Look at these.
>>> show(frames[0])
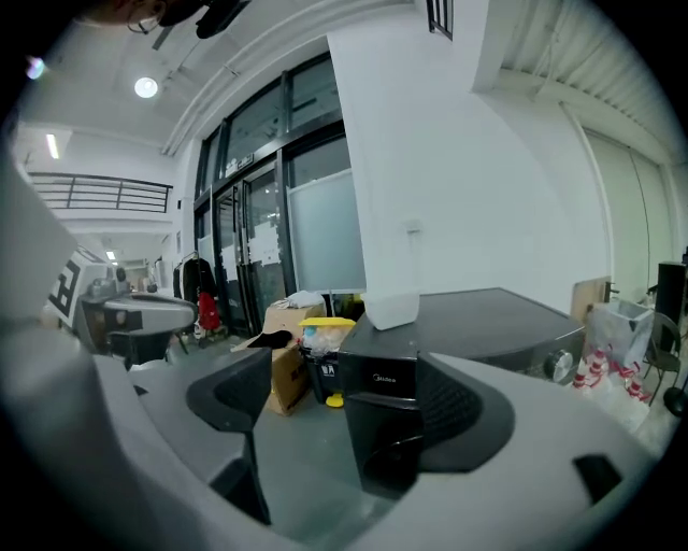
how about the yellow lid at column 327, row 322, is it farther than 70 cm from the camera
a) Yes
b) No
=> a
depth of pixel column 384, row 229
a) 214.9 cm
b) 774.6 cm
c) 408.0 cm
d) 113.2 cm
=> d
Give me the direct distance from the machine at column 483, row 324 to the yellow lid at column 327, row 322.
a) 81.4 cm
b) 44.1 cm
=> a
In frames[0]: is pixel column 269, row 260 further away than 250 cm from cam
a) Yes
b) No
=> b
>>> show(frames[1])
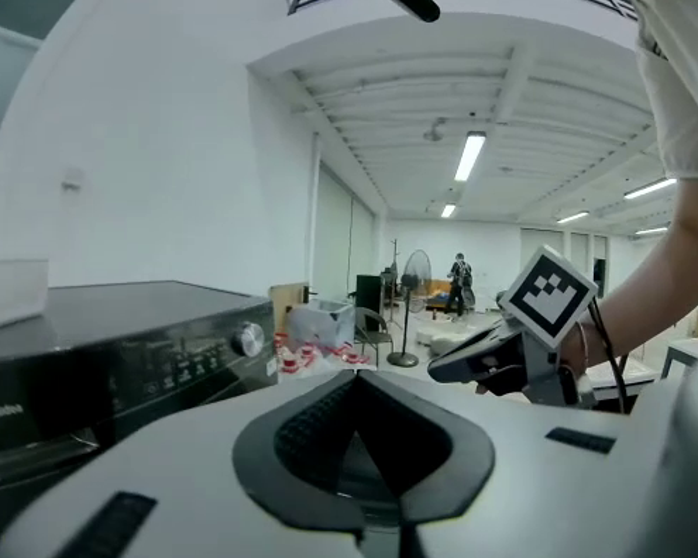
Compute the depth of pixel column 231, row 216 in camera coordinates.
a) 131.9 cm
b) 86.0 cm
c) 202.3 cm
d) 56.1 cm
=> a
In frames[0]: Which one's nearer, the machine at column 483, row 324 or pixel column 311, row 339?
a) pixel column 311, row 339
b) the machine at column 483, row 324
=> b
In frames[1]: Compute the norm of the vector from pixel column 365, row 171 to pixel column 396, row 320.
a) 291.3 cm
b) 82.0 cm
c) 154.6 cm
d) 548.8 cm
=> a
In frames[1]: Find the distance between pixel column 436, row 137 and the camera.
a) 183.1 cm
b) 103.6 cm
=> a
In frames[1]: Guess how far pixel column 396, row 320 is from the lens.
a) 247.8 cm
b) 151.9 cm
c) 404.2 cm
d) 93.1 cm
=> c
